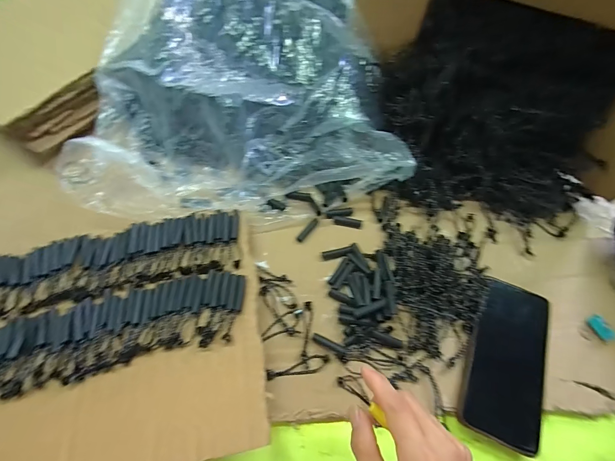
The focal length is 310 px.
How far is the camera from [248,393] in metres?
0.28

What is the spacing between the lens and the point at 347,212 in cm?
40.8

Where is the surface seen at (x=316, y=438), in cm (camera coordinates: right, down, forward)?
(0.9, 20.2, 30.5)

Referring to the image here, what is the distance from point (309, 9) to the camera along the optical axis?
43.8cm

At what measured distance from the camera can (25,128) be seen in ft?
1.34

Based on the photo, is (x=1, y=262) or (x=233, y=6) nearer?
(x=1, y=262)

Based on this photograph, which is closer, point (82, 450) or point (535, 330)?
point (82, 450)

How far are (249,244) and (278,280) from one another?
0.177 feet

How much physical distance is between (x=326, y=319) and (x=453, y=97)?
1.047 feet

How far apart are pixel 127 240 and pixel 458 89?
43.9 centimetres

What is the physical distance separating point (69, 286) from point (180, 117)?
0.749 feet

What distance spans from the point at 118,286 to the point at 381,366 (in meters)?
0.30

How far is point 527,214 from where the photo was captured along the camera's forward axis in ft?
1.32

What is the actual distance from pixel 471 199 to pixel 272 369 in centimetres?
33.6

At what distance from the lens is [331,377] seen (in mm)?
320

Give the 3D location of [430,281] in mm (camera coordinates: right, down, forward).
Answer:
(136, 56, 347)

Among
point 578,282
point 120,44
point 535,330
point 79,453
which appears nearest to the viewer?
point 79,453

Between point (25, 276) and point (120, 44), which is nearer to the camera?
point (25, 276)

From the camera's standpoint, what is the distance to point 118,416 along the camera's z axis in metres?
0.29

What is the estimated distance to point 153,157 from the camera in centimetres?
44.2

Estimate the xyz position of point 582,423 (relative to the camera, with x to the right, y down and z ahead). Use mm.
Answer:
(275, 193, 313)

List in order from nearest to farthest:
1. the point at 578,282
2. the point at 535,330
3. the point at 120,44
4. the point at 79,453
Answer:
the point at 79,453 < the point at 535,330 < the point at 578,282 < the point at 120,44

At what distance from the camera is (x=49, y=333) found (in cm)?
31.6
